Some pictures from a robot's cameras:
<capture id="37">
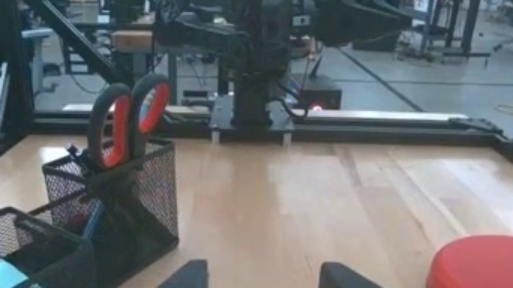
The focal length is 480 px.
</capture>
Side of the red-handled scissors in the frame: left.
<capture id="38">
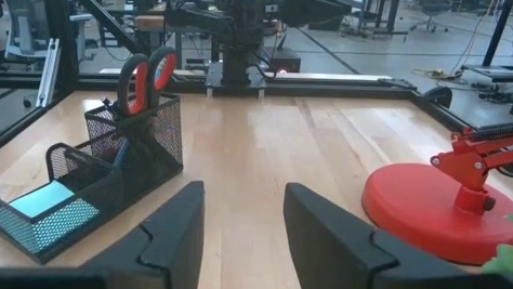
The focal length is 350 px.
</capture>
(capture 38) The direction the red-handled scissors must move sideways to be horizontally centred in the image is right.
